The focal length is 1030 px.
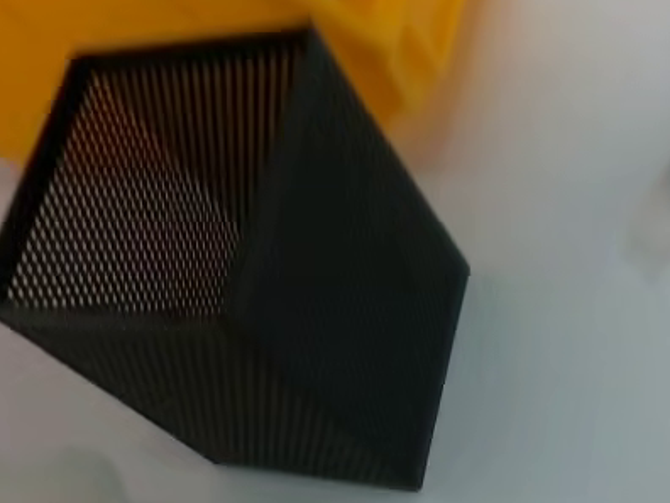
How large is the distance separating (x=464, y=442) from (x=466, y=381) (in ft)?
0.06

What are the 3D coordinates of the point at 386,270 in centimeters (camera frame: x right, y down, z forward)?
(1.3, 0.5, 26.0)

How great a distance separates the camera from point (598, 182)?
30.9cm

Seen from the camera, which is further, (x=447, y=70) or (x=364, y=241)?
(x=447, y=70)

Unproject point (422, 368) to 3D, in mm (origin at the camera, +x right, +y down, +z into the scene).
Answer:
(24, 32, 281)

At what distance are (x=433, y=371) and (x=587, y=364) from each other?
0.133ft

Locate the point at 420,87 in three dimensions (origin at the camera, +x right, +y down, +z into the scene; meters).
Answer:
(0.025, -0.048, 0.310)

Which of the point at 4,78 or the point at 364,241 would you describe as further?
the point at 4,78

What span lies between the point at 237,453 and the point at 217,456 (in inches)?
0.45

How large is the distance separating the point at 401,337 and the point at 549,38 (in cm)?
12.9

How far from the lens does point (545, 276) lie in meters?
0.30

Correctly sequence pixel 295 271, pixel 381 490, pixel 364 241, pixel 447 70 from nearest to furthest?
pixel 295 271
pixel 364 241
pixel 381 490
pixel 447 70

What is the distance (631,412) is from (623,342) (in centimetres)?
2.0

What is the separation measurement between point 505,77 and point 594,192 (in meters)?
0.06

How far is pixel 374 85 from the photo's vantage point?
0.985 ft

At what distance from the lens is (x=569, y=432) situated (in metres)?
0.27

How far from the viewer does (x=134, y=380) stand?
0.819ft

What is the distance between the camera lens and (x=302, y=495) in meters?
0.30

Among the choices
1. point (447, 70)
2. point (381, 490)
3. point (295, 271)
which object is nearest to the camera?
point (295, 271)

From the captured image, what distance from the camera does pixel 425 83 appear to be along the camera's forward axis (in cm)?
31.1

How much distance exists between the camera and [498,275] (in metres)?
0.31

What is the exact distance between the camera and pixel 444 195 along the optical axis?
0.33 meters

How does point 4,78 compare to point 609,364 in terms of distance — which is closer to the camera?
point 609,364
